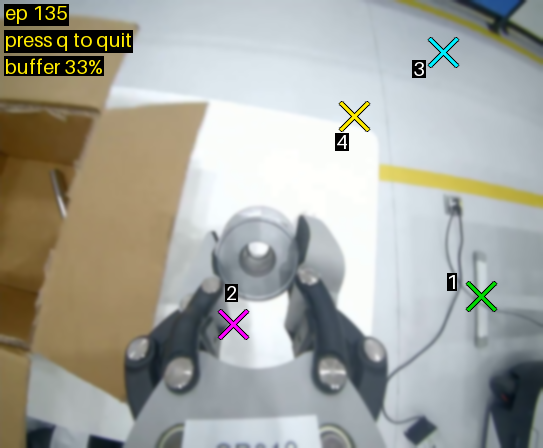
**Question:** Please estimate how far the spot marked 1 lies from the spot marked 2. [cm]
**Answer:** 124.8 centimeters

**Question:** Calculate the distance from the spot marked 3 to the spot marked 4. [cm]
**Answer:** 105.7 centimeters

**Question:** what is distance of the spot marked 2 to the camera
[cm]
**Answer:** 32.1 centimeters

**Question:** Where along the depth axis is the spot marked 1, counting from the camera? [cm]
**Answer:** 91.3 centimeters

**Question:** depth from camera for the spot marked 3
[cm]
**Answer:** 133.9 centimeters

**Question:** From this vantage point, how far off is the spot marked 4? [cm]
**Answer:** 114.8 centimeters

